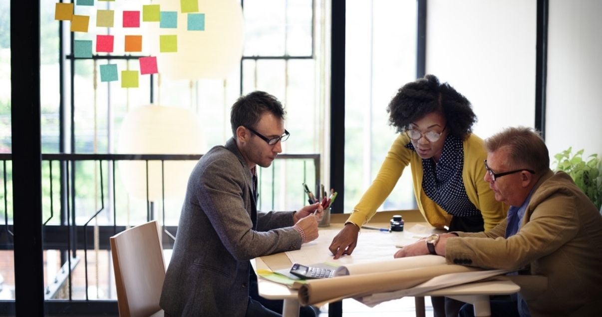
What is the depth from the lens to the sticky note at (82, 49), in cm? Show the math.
Opposite edges: (74, 49), (92, 49)
Real size parallel to the image plane ≈ 8.9 cm
Apparent size = 92 - 74 = 18 px
Focal length ≈ 610 px
Depth = focal length · real size / apparent size = 610 · 8.9 / 18 = 301.6 cm
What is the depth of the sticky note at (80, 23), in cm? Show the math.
Opposite edges: (70, 23), (89, 23)
Real size parallel to the image plane ≈ 8.8 cm
Apparent size = 89 - 70 = 19 px
Depth = focal length · real size / apparent size = 610 · 8.8 / 19 = 282.5 cm
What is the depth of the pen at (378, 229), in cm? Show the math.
Opposite edges: (361, 227), (391, 230)
Real size parallel to the image plane ≈ 12.1 cm
Apparent size = √((391 - 361)² + (230 - 227)²) = 30 px
Depth = focal length · real size / apparent size = 610 · 12.1 / 30 = 246.0 cm
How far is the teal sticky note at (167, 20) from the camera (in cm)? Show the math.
Opposite edges: (159, 19), (177, 19)
Real size parallel to the image plane ≈ 8.6 cm
Apparent size = 177 - 159 = 18 px
Depth = focal length · real size / apparent size = 610 · 8.6 / 18 = 291.4 cm
